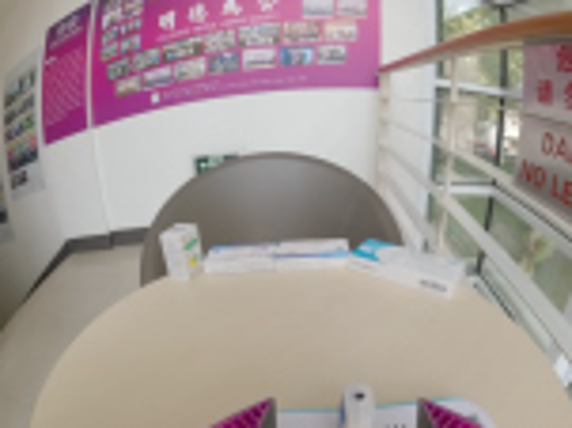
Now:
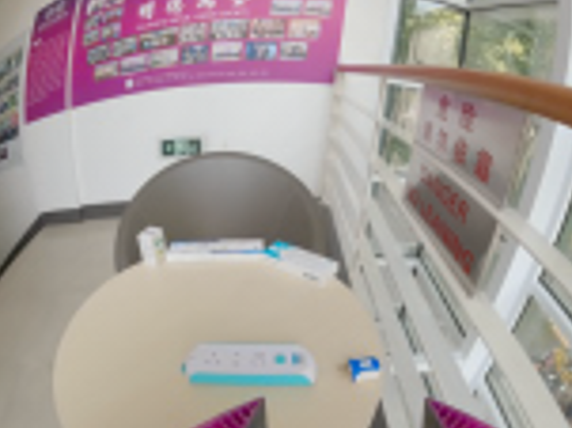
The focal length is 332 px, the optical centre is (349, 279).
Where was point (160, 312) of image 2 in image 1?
[195, 348]
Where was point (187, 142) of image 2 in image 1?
[223, 157]
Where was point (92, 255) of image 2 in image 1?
[123, 283]
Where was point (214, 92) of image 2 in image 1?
[249, 103]
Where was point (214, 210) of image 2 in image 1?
[262, 220]
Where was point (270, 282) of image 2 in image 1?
[370, 295]
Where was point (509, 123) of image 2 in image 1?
out of view
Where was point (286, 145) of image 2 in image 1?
[332, 157]
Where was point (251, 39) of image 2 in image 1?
[285, 44]
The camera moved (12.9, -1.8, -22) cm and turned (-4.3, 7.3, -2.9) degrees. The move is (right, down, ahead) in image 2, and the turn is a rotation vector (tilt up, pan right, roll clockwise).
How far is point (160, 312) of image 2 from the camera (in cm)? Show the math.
Match in image 1: (195, 348)
Lens distortion: too large to triangulate
Depth by eye ≈ 53.9 cm
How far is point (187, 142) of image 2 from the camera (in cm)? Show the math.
Match in image 1: (223, 157)
Lens distortion: too large to triangulate
Depth by eye ≈ 212.9 cm
